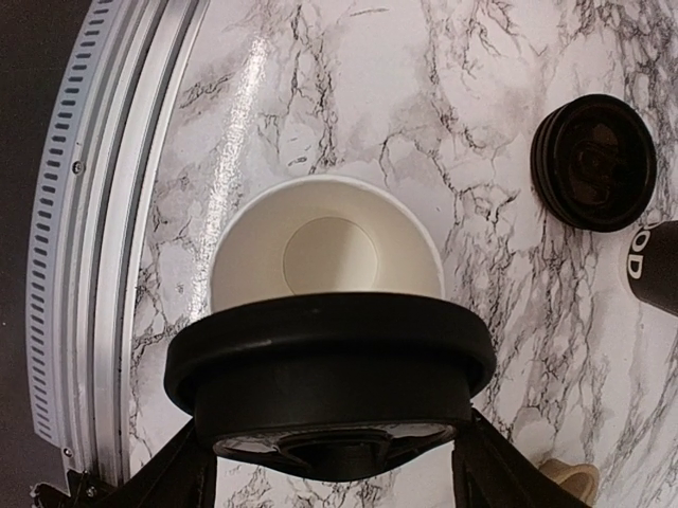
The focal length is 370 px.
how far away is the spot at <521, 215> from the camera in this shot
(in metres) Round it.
About 0.23 meters
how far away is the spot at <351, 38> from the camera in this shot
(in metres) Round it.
About 0.23 meters
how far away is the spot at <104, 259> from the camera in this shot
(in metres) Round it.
About 0.25 meters
